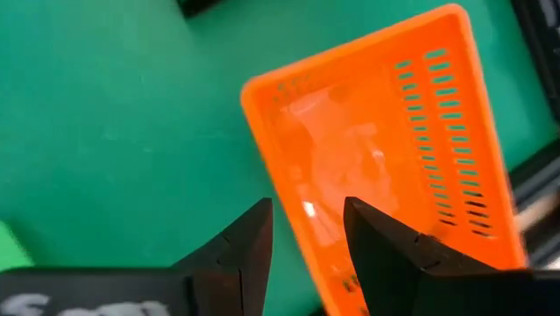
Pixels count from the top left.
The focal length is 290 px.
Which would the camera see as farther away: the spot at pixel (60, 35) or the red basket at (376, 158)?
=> The red basket at (376, 158), by depth.
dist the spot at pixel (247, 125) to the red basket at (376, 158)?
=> They're about 8.9 cm apart.
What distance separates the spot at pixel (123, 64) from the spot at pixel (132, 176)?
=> About 6.3 cm apart.
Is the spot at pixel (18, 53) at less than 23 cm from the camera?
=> Yes.
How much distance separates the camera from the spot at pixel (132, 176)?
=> Looks like 16.7 cm.
